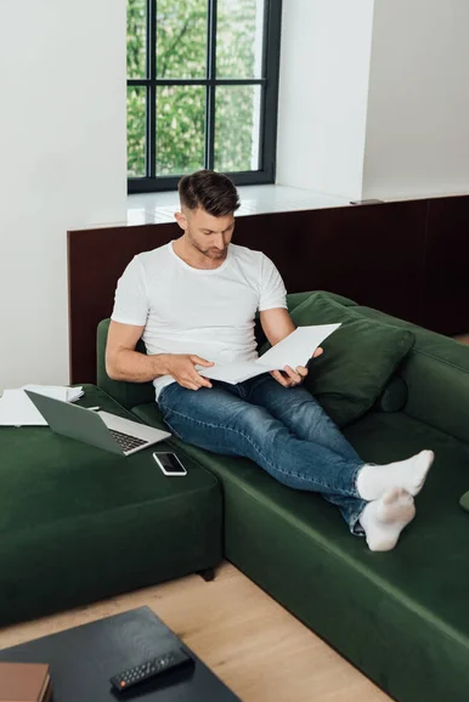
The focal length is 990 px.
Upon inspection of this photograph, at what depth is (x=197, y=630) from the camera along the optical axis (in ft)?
8.66

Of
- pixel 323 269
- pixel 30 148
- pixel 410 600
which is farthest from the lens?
pixel 323 269

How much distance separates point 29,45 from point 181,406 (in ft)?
5.07

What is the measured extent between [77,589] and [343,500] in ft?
2.46

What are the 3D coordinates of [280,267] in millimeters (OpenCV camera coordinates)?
(203, -371, 4396)

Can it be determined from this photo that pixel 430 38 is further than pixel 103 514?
Yes

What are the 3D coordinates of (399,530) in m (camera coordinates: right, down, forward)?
(0.41, 0.44, 2.43)

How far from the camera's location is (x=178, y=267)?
10.4 feet

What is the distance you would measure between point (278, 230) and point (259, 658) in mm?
2263

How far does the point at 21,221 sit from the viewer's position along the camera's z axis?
149 inches

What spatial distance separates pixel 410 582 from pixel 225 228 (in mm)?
1279

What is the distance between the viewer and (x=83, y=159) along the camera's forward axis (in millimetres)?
3851

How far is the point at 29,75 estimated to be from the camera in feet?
12.0

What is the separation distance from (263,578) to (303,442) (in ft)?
1.30

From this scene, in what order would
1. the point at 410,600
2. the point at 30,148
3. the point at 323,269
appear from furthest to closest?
the point at 323,269, the point at 30,148, the point at 410,600

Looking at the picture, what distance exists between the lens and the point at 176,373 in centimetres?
300

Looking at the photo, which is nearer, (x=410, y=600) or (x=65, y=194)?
(x=410, y=600)

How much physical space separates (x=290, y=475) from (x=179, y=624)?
0.50 m

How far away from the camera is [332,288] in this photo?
15.2 ft

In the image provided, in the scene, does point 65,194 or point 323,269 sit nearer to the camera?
point 65,194

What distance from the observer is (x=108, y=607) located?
8.95 feet

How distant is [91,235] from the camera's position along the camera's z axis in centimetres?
385

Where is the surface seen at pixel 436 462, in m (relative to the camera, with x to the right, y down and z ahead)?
(0.59, 0.33, 2.89)
